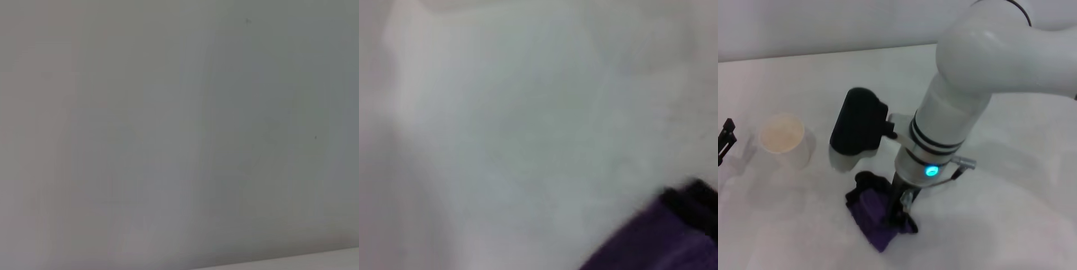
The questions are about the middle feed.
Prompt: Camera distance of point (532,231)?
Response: The depth is 0.205 meters.

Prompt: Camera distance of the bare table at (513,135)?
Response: The depth is 0.221 meters.

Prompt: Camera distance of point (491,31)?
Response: The depth is 0.241 meters.

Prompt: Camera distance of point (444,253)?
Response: The depth is 0.209 meters.

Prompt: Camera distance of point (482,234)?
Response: The depth is 0.208 meters.

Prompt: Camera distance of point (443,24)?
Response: The depth is 0.246 meters.

